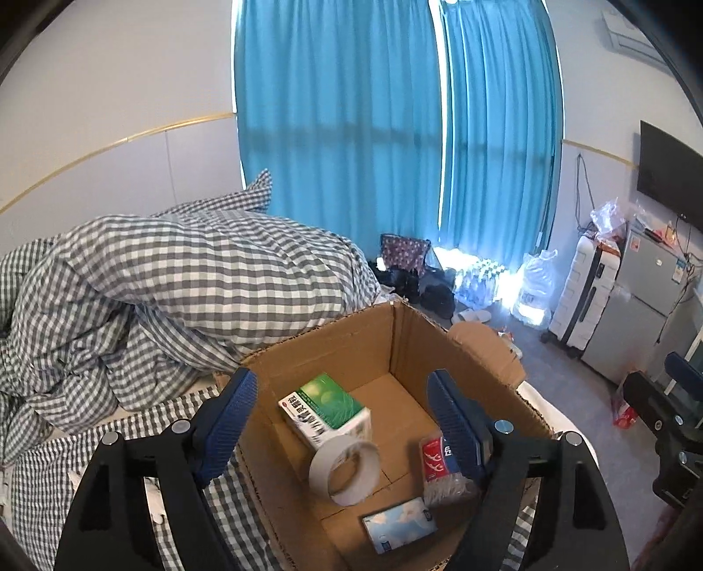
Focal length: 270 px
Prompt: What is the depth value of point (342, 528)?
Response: 24.0 cm or so.

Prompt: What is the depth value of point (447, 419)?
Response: 8.5 cm or so.

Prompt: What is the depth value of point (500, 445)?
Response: 6.2 cm or so.

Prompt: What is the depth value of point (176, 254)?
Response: 27.3 cm or so.

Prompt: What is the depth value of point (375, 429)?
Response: 35.5 cm or so.

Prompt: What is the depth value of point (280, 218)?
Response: 49.8 cm or so.

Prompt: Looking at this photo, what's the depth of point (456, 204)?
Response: 202.0 cm.

